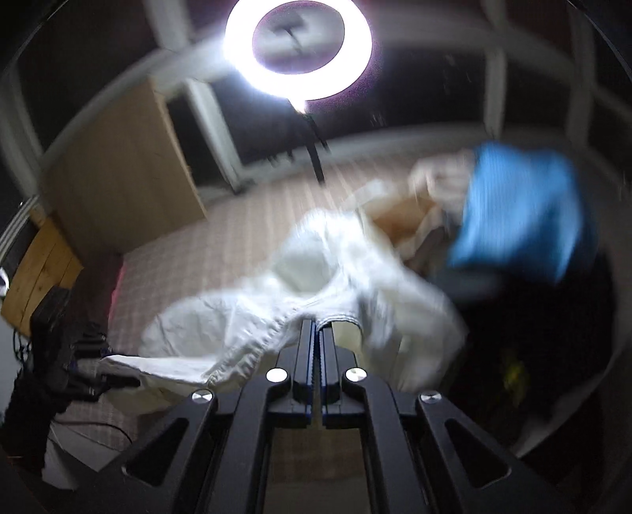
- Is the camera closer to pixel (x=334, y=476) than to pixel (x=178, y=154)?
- yes
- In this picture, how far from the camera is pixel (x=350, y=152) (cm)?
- 63.1cm
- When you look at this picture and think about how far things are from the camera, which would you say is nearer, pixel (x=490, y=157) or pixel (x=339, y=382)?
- pixel (x=339, y=382)
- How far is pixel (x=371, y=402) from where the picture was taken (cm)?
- 6.5cm
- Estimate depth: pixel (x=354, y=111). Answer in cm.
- 55.8cm
